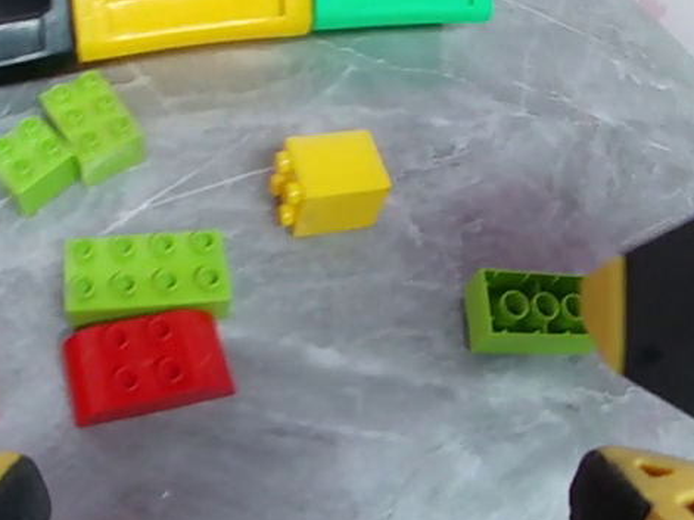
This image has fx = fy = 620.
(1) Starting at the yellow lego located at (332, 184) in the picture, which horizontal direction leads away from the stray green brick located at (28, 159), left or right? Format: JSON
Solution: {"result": "right"}
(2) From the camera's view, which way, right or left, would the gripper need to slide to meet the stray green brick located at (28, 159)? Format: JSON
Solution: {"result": "left"}
